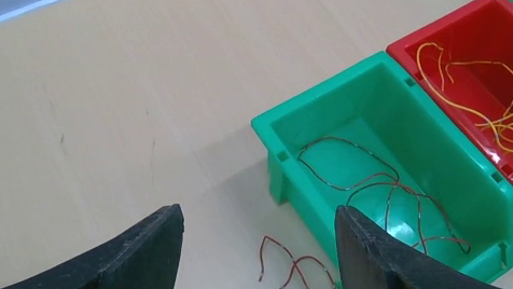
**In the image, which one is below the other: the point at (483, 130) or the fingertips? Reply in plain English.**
The fingertips appear below the point at (483, 130) in the image.

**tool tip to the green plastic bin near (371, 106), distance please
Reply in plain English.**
About 232 millimeters.

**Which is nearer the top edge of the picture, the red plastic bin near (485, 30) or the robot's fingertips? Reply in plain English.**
The red plastic bin near (485, 30) is closer to the top edge than the robot's fingertips.

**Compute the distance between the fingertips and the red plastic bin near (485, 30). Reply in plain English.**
Close to 312 millimeters.

